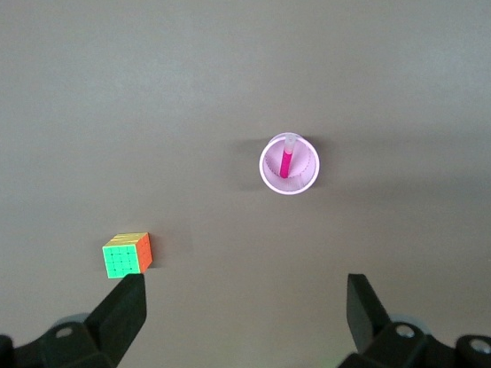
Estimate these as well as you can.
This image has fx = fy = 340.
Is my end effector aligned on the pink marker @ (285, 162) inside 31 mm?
No
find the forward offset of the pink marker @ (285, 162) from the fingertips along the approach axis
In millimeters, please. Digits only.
406
